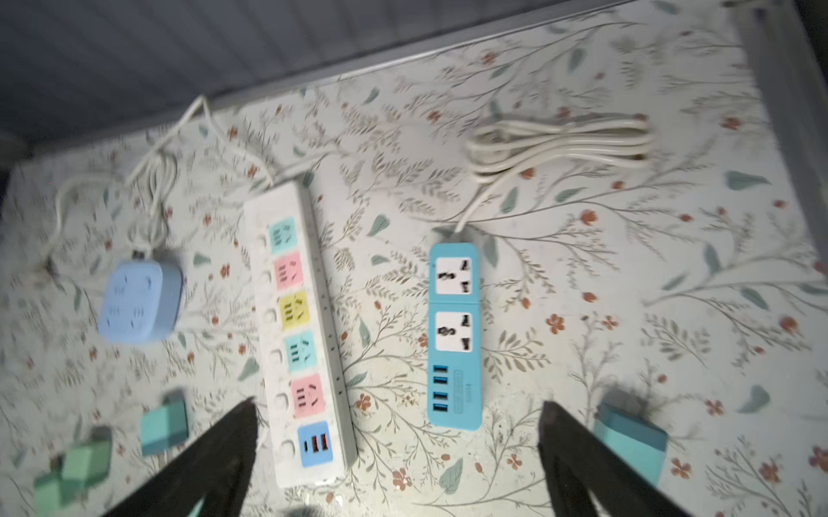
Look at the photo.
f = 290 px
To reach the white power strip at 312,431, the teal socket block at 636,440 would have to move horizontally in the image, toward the left.
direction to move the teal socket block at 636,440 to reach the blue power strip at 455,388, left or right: left
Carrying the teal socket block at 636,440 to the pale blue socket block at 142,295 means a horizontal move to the left in the frame.
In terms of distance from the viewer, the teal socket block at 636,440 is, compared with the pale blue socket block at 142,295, closer.
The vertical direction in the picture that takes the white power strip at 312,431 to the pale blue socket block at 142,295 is up.
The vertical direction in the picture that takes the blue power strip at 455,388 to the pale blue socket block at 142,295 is up.
